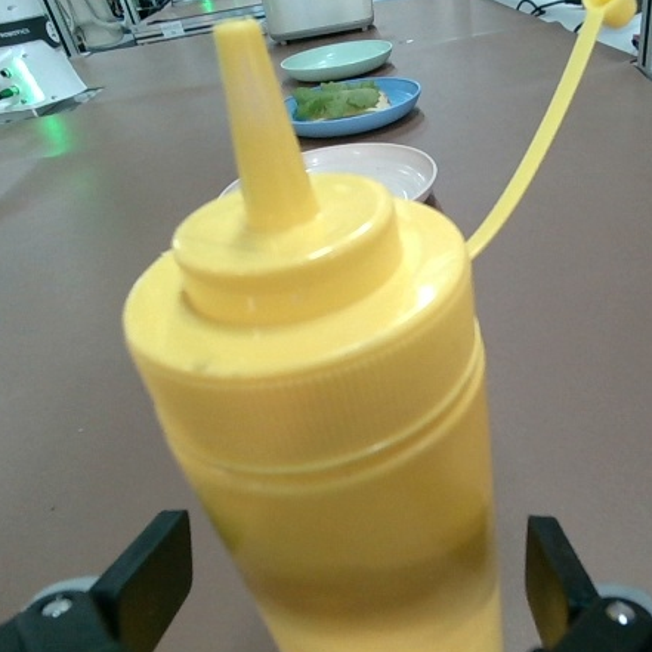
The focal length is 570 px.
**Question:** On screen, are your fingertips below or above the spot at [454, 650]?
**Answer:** above

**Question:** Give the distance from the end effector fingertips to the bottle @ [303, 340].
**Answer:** approx. 10.1 centimetres

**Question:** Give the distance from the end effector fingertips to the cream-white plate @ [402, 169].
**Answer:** approx. 43.3 centimetres

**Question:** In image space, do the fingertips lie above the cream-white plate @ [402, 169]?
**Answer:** no

